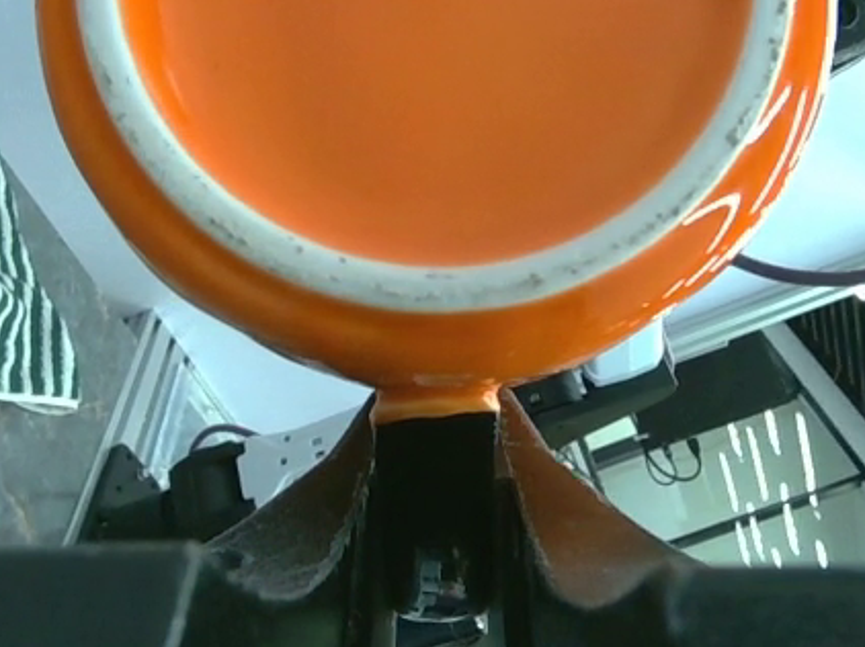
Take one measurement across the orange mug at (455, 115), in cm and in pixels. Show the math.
True size ≈ 7.9 cm
Edge pixels: (58, 115), (814, 115)
Size in the image = 814 - 58 = 756 px
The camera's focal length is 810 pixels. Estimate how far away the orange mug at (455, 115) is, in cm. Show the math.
Depth = focal length * true size / size in the image = 810 * 7.9 / 756 = 8.5 cm
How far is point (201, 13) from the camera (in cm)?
8.4
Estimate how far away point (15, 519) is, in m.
0.570
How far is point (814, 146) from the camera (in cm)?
87.0
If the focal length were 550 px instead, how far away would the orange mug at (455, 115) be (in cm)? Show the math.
Depth = focal length * true size / size in the image = 550 * 7.9 / 756 = 5.7 cm
